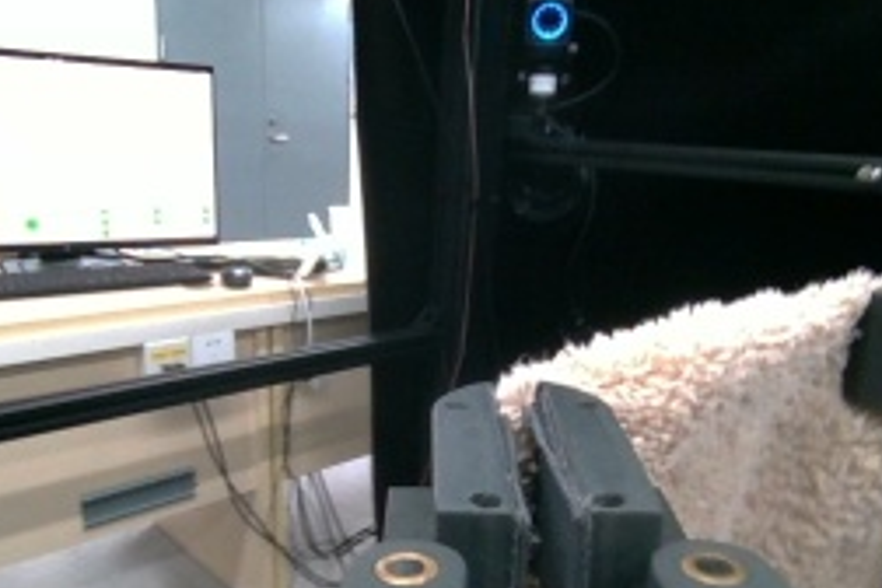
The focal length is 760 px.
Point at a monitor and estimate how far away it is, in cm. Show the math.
Pixel: (29, 148)
Opposite edges: (25, 52), (31, 248)
Apparent size = sqrt((31 - 25)**2 + (248 - 52)**2) = 196 px
Real size ~ 34.4 cm
Distance from the camera = focal length * real size / apparent size = 760 * 34.4 / 196 = 133.4 cm
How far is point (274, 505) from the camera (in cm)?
156.9
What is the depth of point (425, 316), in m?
1.316
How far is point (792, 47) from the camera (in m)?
0.973
